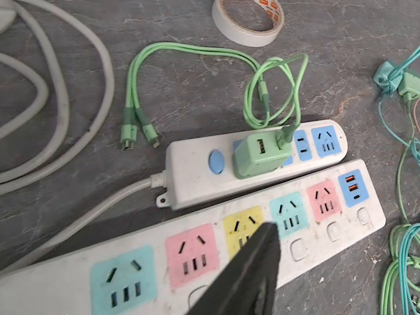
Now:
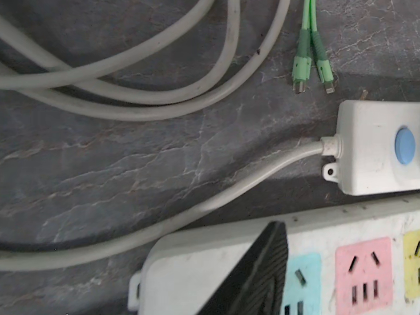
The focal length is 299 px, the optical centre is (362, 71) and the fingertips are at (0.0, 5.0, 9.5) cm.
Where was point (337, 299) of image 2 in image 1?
[170, 274]
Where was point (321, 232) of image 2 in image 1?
[151, 230]
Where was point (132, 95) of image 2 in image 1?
out of view
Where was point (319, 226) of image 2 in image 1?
[148, 228]
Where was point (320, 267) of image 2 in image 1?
[152, 255]
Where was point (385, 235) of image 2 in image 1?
[207, 222]
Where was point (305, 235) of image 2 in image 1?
[137, 235]
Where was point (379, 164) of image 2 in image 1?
[196, 177]
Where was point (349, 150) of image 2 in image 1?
[171, 175]
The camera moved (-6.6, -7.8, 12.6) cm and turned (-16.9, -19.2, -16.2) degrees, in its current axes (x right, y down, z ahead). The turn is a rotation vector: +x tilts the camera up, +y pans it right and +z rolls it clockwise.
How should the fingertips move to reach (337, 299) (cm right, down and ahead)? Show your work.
In image 1: (170, 274)
Lens distortion: small
With the camera's turn undone = (170, 274) rotated by (16.9, 19.2, 16.2) degrees = (277, 113)
Disparity in y = 113 - 299 = -186 px
Pixels from centre = 113 - 71 = 42 px
Depth = (focal length × move down - pixels from centre × move ahead) / disparity = (299 × (-7.8) - 42 × 12.6) / (-186) = (-2332.2 - 529.2) / (-186) = -2861.4 / (-186) = 15.4 cm
Right of the camera ≈ -1.3 cm
Down from the camera ≈ 11.0 cm
From the fingertips = (right, down, depth) - fingertips = (-1.3, 11.0, 15.4) - (0.0, 5.0, 9.5) = (-1.3, 6.0, 5.9) cm
Between the fingers? no
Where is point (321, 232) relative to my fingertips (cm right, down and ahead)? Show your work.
In image 1: (151, 230)
Lens distortion: small
With the camera's turn undone = (151, 230) rotated by (16.9, 19.2, 16.2) degrees = (269, 78)
Disparity in y = 78 - 232 = -154 px
Pixels from centre = 78 - 71 = 7 px
Depth = (focal length × move down - pixels from centre × move ahead) / disparity = (299 × (-7.8) - 7 × 12.6) / (-154) = (-2332.2 - 88.2) / (-154) = -2420.4 / (-154) = 15.7 cm
Right of the camera ≈ -2.2 cm
Down from the camera ≈ 7.9 cm
From the fingertips = (right, down, depth) - fingertips = (-2.2, 7.9, 15.7) - (0.0, 5.0, 9.5) = (-2.2, 2.9, 6.2) cm
Between the fingers? no
